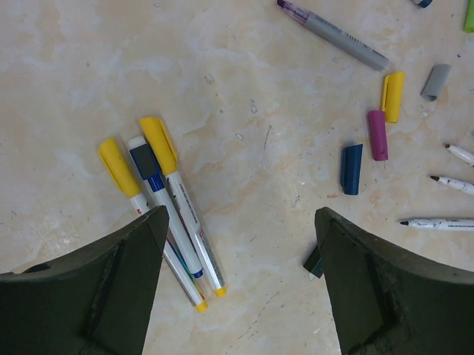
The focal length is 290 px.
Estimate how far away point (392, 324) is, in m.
0.073
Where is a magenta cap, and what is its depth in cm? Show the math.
Position in the image: (375, 116)
Endpoints: (375, 110), (380, 161)
Apparent size = sqrt((380 - 375)^2 + (161 - 110)^2) = 51 px
Physical size ≈ 4.2 cm
Depth = focal length * physical size / apparent size = 290 * 4.2 / 51 = 23.9 cm
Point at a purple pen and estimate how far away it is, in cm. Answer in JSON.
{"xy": [308, 18], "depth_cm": 21.6}
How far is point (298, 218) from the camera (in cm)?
23.5
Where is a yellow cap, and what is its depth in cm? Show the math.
Position in the image: (111, 155)
Endpoints: (104, 142), (131, 196)
Apparent size = sqrt((131 - 104)^2 + (196 - 142)^2) = 60 px
Physical size ≈ 4.1 cm
Depth = focal length * physical size / apparent size = 290 * 4.1 / 60 = 19.8 cm
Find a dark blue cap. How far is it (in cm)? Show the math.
Position in the image: (351, 163)
Endpoints: (348, 194), (352, 146)
Apparent size = sqrt((352 - 348)^2 + (194 - 146)^2) = 48 px
Physical size ≈ 3.9 cm
Depth = focal length * physical size / apparent size = 290 * 3.9 / 48 = 23.6 cm
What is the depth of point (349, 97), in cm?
23.7
